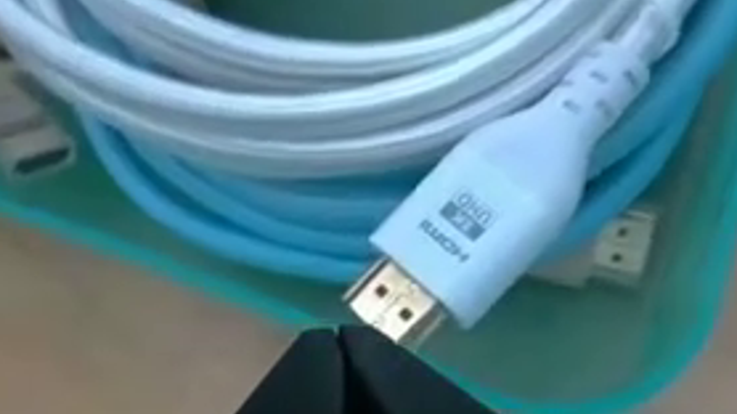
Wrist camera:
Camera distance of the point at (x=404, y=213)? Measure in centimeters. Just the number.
13.1
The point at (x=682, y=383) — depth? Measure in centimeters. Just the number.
16.5
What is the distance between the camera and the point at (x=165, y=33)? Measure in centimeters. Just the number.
14.5
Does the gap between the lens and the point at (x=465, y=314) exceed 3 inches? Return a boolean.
true
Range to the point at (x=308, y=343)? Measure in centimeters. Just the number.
9.7
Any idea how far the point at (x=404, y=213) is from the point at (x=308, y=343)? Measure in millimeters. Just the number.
39
